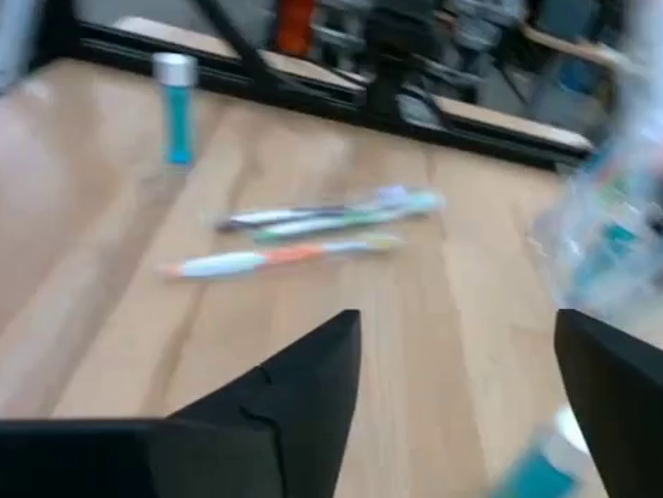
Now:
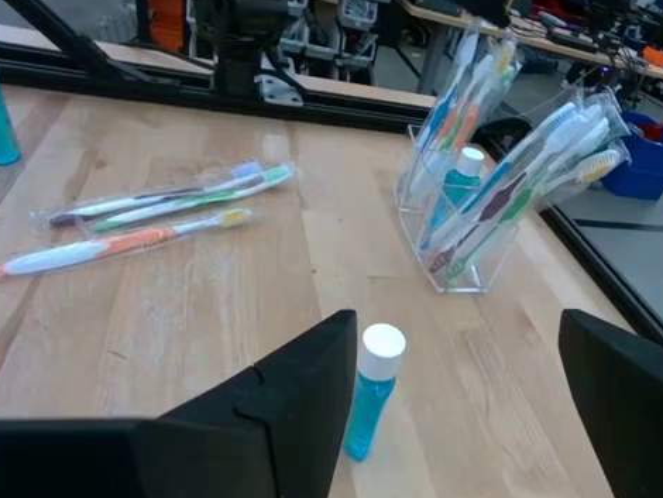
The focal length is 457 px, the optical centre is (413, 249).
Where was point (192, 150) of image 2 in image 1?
[338, 165]
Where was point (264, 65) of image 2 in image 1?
[405, 85]
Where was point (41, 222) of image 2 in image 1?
[209, 225]
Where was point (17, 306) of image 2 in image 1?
[189, 310]
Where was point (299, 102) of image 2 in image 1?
[438, 125]
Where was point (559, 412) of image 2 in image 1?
out of view
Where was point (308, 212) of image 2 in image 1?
[449, 244]
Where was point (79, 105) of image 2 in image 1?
[241, 109]
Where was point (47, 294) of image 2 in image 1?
[213, 300]
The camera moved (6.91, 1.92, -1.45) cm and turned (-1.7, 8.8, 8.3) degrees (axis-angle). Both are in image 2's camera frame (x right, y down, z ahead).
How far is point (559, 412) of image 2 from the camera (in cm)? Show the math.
Match in image 1: out of view, so can't triangulate
Estimated depth ≈ 33.8 cm
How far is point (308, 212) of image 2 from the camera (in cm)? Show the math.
Match in image 1: (449, 244)
Lens distortion: small
Without the rotation = (449, 244) rotated by (1.7, -8.8, -8.3) degrees = (377, 230)
Shift in x = 377 - 308 = 69 px
Pixels from centre = 377 - 413 = -36 px
Depth = (focal length × move right - pixels from centre × move ahead) / shift = (457 × 6.91 - (-36) × (-1.45)) / 69 = (3157.87 - 52.2) / 69 = 3105.67 / 69 = 45.0 cm
